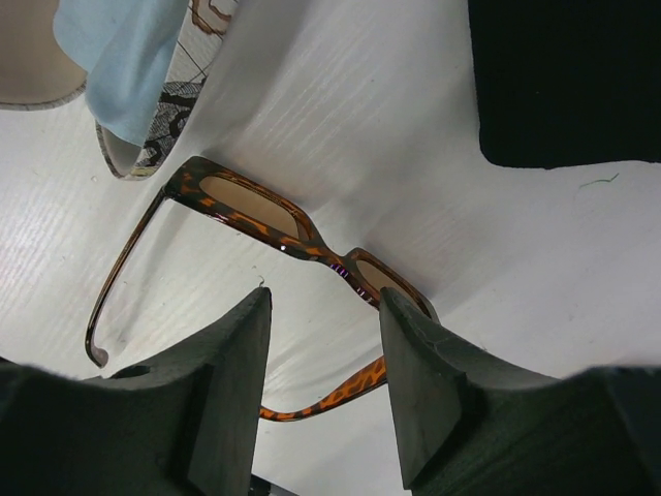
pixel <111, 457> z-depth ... 1.8 in
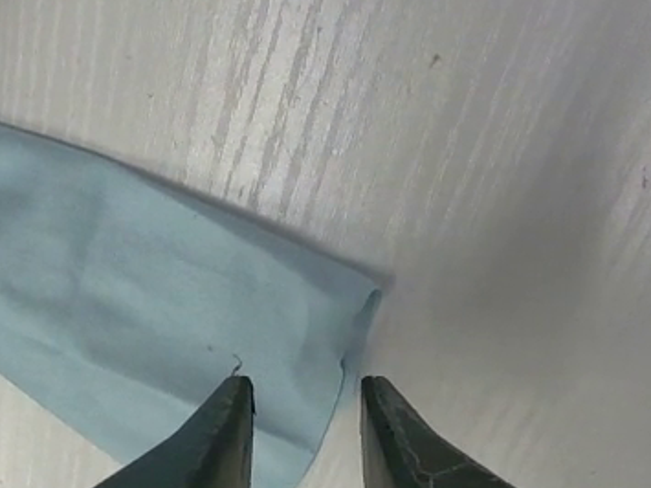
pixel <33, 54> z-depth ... 6.6 in
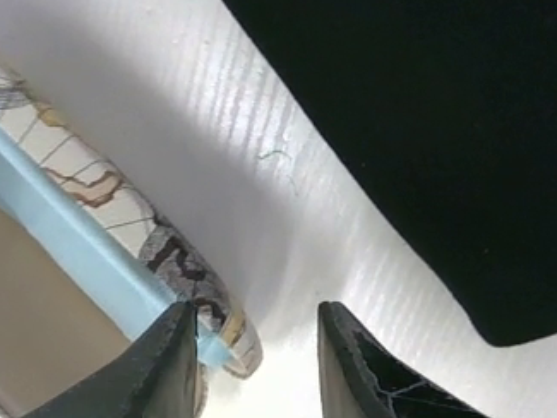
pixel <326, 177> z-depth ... 8.4 in
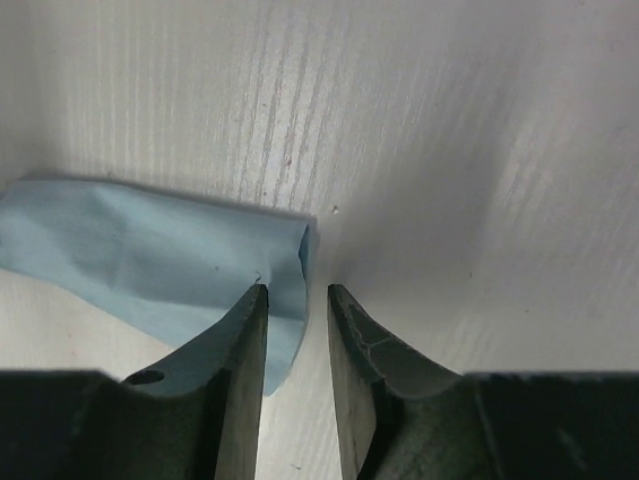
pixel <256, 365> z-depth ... 4.2 in
